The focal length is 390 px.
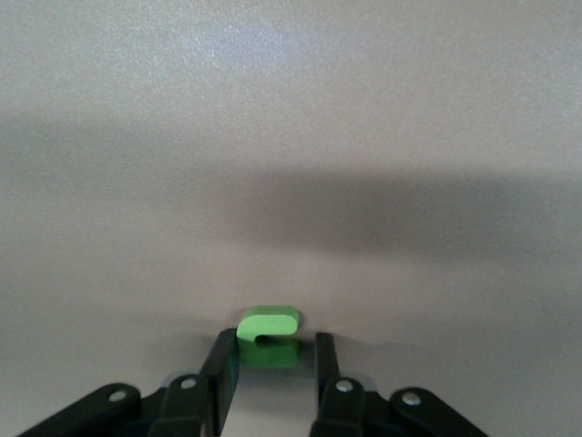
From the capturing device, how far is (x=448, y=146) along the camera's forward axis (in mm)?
135

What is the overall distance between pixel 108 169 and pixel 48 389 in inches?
4.20

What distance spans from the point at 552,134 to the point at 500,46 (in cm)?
3.6

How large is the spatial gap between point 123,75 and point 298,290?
0.339 feet

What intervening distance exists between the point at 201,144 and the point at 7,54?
78 mm

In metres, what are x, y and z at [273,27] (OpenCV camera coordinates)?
(-0.006, -0.066, 0.131)

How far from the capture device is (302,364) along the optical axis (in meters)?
0.16

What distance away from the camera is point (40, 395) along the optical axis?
17.5 centimetres

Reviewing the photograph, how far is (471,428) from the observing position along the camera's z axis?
9.5cm

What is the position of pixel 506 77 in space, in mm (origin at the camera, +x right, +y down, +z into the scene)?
(73, -48, 128)

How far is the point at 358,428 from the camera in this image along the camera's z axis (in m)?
0.09

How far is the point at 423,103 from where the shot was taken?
0.433 ft

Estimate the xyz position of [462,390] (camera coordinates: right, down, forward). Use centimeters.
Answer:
(7.1, 7.2, 15.6)

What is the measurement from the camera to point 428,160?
5.36 inches

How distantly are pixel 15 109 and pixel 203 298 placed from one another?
0.332ft

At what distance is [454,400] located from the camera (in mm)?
158

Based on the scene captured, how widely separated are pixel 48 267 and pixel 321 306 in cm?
11.4

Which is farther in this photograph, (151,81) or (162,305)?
(162,305)

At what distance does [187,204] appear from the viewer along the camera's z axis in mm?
148

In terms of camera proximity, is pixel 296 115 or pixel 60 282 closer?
pixel 296 115
